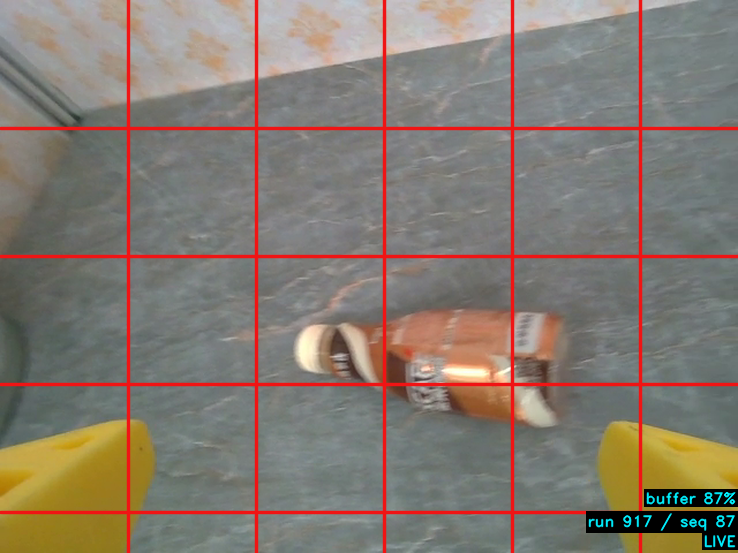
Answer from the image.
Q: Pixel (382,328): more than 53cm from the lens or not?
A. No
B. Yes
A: A. No
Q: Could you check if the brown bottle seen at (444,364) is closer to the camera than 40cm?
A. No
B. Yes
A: B. Yes
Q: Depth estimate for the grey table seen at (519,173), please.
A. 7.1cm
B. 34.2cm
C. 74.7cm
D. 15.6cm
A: B. 34.2cm
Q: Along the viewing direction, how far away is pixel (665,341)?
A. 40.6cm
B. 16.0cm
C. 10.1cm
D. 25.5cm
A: D. 25.5cm
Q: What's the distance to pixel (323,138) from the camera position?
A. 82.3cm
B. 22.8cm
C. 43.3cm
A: C. 43.3cm
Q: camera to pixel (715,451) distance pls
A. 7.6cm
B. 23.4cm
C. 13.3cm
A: A. 7.6cm
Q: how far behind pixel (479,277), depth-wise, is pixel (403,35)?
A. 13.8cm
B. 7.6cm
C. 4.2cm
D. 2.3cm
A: A. 13.8cm
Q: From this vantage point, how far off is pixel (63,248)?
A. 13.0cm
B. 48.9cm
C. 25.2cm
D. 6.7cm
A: B. 48.9cm
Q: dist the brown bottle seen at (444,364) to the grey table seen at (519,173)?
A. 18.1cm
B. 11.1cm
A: A. 18.1cm
